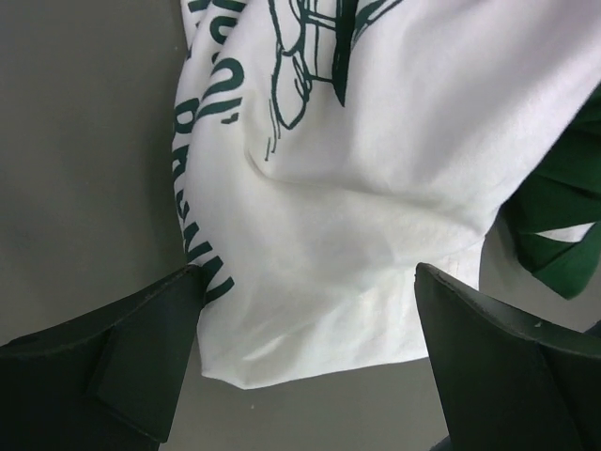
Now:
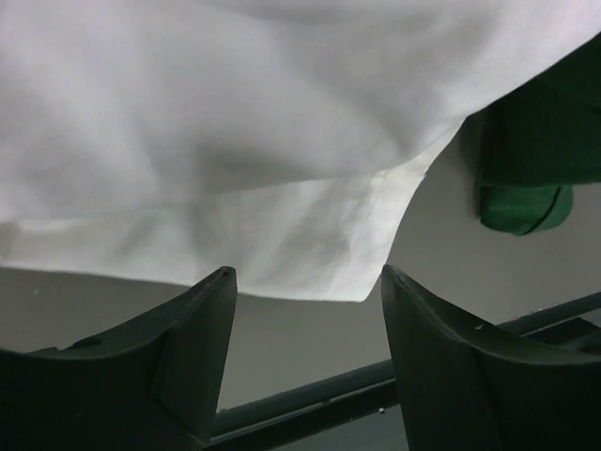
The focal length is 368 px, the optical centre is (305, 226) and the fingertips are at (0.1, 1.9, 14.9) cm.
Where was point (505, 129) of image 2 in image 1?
[520, 203]
